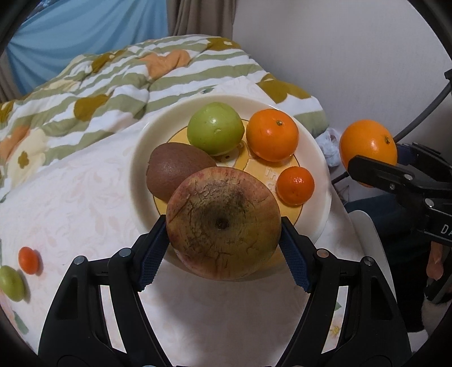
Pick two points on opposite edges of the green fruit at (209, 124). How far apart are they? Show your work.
True span ≈ 5.2 cm
Edges: (192, 115), (239, 141)
Span in pixels = √((239 − 192)² + (141 − 115)²) = 54 px
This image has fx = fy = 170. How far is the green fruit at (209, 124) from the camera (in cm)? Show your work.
Depth = focal length × true span ÷ span in pixels = 170 × 5.2 ÷ 54 = 16.4 cm
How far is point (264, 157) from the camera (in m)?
0.174
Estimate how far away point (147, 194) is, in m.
0.149
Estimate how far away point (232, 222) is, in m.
0.087
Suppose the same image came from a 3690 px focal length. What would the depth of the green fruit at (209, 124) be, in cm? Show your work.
Depth = focal length × true span ÷ span in pixels = 3690 × 5.2 ÷ 54 = 355.3 cm
